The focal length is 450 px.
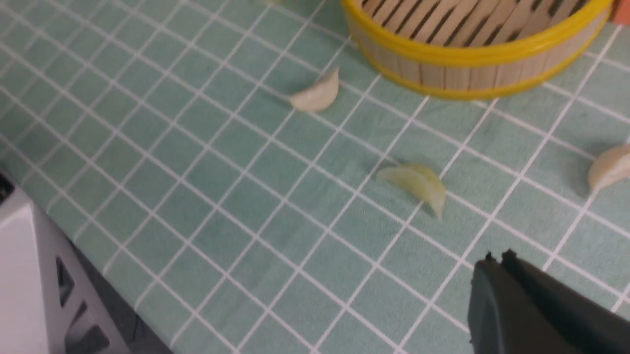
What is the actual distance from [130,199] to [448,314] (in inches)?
11.79

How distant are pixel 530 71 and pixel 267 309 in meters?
0.272

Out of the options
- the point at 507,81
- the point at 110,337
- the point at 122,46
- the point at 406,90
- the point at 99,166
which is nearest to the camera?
the point at 507,81

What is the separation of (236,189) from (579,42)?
0.295 metres

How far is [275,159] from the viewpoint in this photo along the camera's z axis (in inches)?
15.58

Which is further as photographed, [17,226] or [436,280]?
[17,226]

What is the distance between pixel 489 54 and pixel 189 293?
298mm

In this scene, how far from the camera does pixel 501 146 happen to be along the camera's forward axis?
1.146 ft

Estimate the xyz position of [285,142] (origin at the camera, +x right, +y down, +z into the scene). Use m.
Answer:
(-0.035, -0.038, 0.399)

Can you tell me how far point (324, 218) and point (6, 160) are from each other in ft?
1.186

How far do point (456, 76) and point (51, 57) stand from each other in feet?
1.480

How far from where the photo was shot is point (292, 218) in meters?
0.374

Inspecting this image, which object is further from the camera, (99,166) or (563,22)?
(99,166)

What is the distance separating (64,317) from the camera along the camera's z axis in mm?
512

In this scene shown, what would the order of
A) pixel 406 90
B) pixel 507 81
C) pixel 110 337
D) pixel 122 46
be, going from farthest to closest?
pixel 110 337 → pixel 122 46 → pixel 406 90 → pixel 507 81

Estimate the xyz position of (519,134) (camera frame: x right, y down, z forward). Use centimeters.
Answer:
(15.1, -3.9, 34.9)

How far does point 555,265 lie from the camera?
0.313 meters

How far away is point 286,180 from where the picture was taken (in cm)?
38.6

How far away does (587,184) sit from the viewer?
1.066 feet

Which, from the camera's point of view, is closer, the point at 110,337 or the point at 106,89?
the point at 106,89

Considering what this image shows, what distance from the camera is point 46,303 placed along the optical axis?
1.583ft

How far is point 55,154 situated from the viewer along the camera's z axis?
46.2cm

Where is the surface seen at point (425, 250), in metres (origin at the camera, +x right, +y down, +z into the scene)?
(0.077, 0.050, 0.338)
